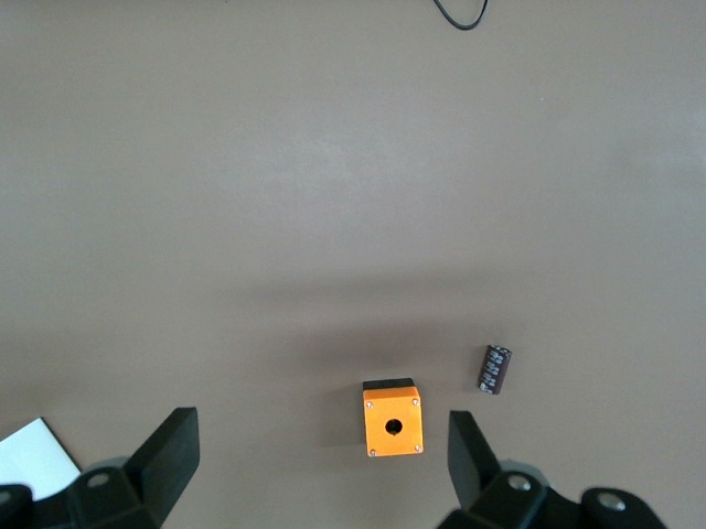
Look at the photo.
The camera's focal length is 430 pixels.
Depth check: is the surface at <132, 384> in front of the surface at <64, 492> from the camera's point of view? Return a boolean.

False

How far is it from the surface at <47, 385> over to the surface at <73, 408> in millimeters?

About 47 mm

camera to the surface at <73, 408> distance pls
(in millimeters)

About 599 mm

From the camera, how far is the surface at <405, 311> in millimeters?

About 590 mm

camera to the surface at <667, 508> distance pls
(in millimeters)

About 634 mm

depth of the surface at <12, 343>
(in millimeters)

About 586 mm

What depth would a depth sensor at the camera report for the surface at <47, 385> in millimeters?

About 594 mm

